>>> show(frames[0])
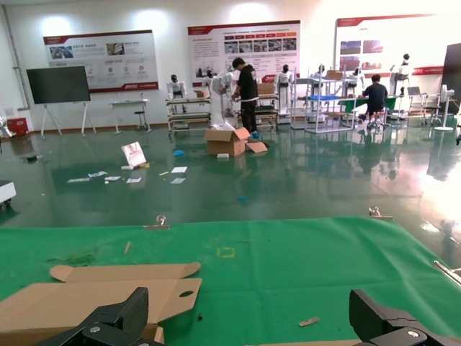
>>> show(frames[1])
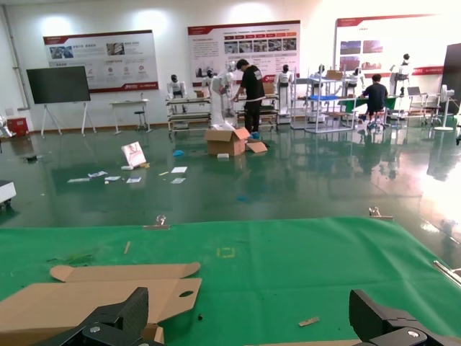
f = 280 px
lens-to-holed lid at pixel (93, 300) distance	0.5 m
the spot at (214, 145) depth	4.4 m
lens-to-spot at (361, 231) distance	0.7 m
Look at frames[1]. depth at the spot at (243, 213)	2.8 m
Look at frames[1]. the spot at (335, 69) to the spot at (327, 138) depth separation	1.0 m
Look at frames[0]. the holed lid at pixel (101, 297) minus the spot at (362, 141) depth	-5.2 m
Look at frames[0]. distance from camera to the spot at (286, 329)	0.4 m
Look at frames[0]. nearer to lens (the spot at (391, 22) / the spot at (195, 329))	The spot at (195, 329)
